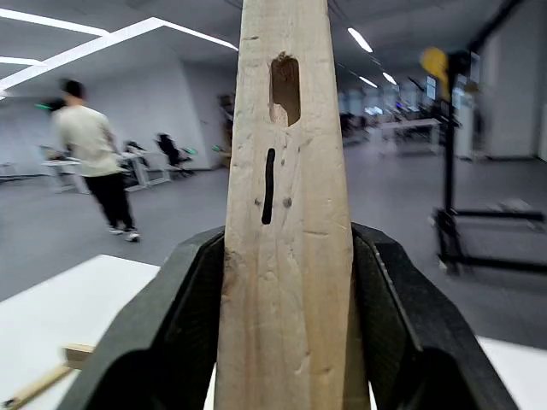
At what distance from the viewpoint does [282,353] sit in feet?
0.230

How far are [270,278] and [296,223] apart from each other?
0.019 meters

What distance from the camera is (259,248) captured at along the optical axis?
8.0 cm

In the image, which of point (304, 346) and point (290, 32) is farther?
point (290, 32)

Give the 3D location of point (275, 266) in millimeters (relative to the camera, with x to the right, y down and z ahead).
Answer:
(-2, 15, 78)

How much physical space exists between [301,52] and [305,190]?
0.199 ft

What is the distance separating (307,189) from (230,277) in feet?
0.121

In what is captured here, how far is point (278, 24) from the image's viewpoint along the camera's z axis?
0.110 meters

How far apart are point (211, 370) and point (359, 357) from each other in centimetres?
4.1

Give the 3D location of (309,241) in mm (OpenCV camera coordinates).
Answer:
(8, 7, 79)

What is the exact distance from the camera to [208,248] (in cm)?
7.4

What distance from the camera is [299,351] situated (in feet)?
0.228

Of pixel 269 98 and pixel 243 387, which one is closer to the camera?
pixel 243 387

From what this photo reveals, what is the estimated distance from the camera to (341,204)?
8.2cm

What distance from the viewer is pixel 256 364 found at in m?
0.070

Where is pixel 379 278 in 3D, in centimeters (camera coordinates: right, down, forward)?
(2.3, 1.5, 6.4)

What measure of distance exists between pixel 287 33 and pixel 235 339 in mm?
117

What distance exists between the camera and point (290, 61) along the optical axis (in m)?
0.105

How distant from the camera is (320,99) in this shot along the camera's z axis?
0.096m

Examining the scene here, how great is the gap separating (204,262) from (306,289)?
0.097 ft
